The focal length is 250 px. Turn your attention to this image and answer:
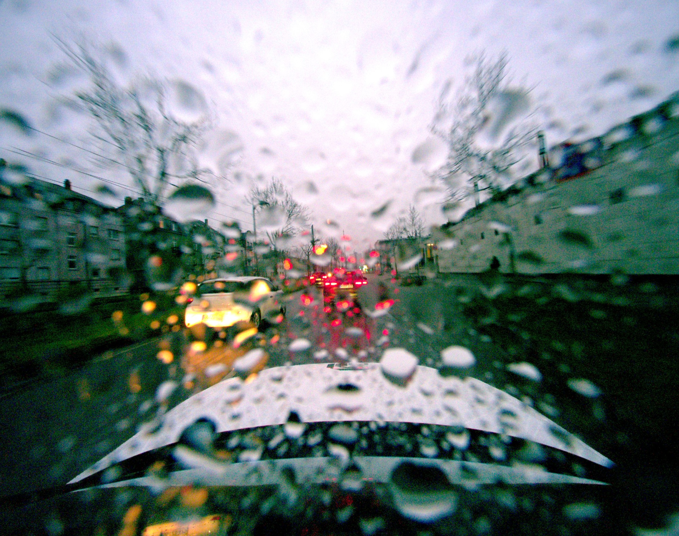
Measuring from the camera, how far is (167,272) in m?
50.9

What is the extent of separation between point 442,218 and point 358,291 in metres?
19.9

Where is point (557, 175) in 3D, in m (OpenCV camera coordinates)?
(3.06, -1.29, 3.65)

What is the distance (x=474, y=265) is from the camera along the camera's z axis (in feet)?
82.7

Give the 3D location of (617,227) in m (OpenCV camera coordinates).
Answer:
(11.80, -1.65, 10.97)

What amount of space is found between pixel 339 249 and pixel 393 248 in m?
24.8

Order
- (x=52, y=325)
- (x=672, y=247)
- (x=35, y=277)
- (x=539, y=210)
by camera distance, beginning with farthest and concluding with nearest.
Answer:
(x=35, y=277) > (x=52, y=325) > (x=672, y=247) > (x=539, y=210)

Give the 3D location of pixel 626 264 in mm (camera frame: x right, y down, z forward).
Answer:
(11831, -69, 10661)

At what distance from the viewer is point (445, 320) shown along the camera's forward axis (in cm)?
674

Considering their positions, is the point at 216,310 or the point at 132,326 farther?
the point at 132,326

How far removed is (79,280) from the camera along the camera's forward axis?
3487 cm

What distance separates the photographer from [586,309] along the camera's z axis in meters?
5.68

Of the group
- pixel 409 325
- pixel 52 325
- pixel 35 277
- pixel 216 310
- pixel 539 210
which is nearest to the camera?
pixel 539 210

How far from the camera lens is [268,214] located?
19.6 m

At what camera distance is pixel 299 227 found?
22118mm

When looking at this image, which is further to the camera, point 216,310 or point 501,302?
point 501,302

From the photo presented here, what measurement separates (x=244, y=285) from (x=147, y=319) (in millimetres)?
4263

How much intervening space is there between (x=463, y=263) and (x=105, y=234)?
51.4m

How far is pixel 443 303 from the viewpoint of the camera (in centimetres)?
935

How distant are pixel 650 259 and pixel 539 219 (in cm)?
1067

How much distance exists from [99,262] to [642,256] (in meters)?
56.0

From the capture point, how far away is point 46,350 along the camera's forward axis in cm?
511

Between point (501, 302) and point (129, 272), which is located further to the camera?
point (129, 272)
